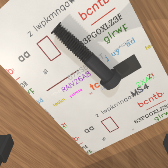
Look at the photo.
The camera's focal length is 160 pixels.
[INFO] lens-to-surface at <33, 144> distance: 271 millimeters
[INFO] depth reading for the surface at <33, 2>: 167 millimeters
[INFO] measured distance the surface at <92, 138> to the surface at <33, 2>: 199 millimeters
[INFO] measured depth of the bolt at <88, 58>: 175 millimeters
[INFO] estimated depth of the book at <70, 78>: 206 millimeters
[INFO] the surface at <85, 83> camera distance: 210 millimeters
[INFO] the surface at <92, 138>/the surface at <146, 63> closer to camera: The surface at <146, 63>
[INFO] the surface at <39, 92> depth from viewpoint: 214 millimeters
